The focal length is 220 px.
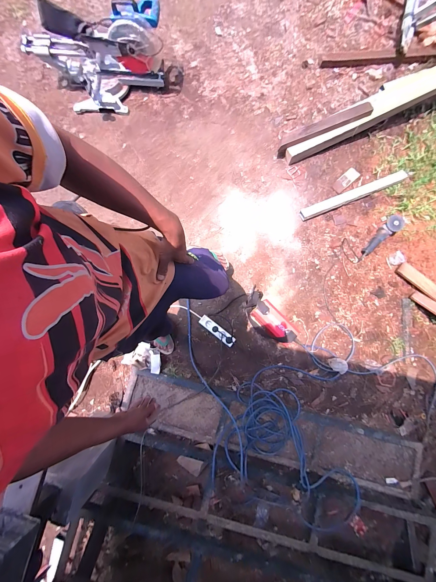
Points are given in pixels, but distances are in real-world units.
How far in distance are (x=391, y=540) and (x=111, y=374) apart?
1.730 meters

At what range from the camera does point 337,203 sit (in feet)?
4.512

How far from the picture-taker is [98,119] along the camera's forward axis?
4.706ft

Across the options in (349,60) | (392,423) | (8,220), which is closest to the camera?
(8,220)

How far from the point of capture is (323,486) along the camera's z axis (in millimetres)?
1192

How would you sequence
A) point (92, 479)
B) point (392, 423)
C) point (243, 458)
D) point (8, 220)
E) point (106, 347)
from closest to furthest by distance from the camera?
point (8, 220)
point (106, 347)
point (92, 479)
point (243, 458)
point (392, 423)

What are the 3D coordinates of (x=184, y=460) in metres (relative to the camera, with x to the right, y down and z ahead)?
(-0.176, 0.886, 1.172)

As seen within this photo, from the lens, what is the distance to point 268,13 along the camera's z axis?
147.3 centimetres

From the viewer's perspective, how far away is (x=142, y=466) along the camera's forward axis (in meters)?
1.200

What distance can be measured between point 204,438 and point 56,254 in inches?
52.23

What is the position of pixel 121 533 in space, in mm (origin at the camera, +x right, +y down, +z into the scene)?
(-496, 1251, 1158)

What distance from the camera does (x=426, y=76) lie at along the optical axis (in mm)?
1264

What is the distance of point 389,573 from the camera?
104.5 centimetres

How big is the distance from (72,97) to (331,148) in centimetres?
173.7

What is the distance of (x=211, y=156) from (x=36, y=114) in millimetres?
1376

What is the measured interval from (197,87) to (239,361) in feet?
5.849

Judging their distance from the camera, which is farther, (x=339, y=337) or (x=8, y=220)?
(x=339, y=337)

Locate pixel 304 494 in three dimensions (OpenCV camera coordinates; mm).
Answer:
(452, 1059, 1166)

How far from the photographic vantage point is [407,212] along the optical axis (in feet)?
4.504

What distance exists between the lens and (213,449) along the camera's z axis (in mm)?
1163

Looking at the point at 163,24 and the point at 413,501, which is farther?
the point at 163,24

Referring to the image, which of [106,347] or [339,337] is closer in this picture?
[106,347]

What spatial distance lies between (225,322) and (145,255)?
0.923 metres
